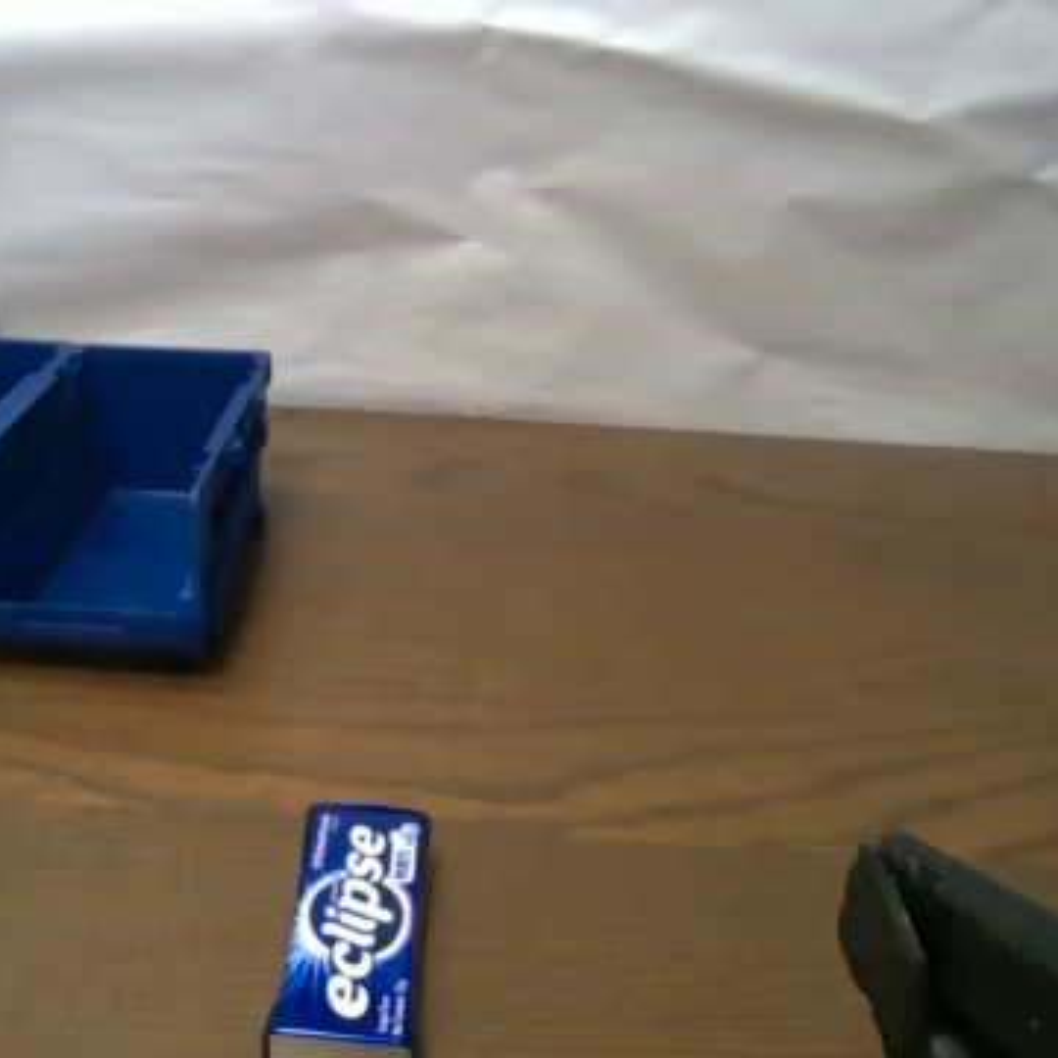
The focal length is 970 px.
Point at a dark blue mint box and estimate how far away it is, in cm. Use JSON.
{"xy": [357, 938], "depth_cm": 25.7}
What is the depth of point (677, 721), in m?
0.377
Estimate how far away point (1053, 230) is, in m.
0.544
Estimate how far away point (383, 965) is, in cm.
25.3
